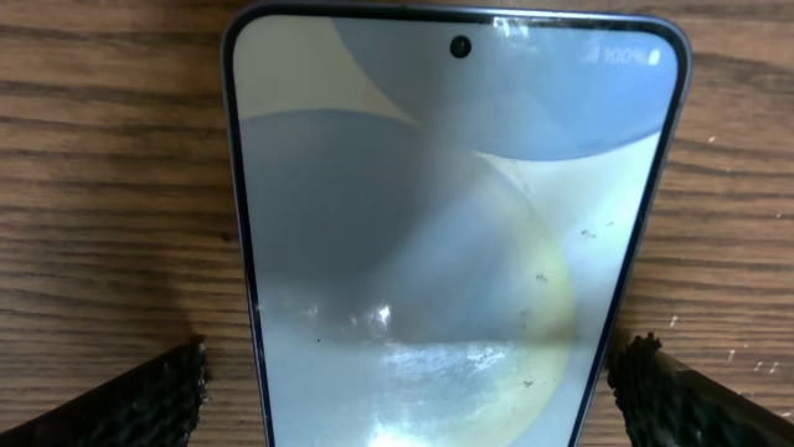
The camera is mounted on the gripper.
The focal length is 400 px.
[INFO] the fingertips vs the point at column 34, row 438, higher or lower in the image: Higher.
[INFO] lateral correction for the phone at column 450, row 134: Right.
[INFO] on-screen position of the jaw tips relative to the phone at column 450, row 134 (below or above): Below.
